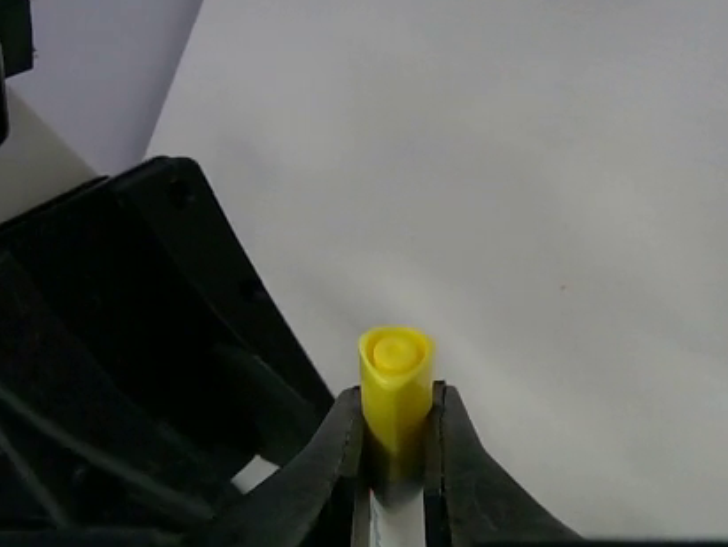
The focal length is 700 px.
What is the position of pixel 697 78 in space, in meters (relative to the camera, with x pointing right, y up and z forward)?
(0.133, 0.078, 0.271)

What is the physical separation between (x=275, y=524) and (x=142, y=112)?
71.6 cm

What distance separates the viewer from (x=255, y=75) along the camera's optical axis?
0.56m

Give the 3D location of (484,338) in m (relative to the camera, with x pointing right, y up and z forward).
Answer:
(0.057, -0.031, 0.326)

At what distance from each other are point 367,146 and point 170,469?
29.2 centimetres

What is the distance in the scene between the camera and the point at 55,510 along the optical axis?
0.17 meters

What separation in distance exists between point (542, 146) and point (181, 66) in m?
0.46

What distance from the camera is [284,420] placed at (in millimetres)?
194

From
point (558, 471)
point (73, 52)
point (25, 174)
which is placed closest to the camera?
point (25, 174)

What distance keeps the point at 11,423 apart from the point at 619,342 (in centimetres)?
21.1

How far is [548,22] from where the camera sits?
33.9 centimetres

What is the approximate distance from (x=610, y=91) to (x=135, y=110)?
55.0 centimetres

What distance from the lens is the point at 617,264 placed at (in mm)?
280

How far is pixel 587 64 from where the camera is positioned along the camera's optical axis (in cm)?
31.5

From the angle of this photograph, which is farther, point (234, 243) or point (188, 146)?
point (188, 146)

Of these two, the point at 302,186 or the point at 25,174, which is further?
the point at 302,186

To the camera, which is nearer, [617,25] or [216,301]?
[216,301]

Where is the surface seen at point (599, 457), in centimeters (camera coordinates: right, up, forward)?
(9.3, -7.3, 26.6)

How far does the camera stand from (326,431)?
0.12 meters

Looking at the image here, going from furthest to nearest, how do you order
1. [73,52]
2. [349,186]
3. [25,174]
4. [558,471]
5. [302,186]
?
[73,52] > [302,186] > [349,186] > [558,471] > [25,174]

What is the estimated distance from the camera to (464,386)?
0.33 metres

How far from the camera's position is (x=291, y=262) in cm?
46.7

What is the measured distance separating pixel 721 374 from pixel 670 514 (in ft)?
0.18
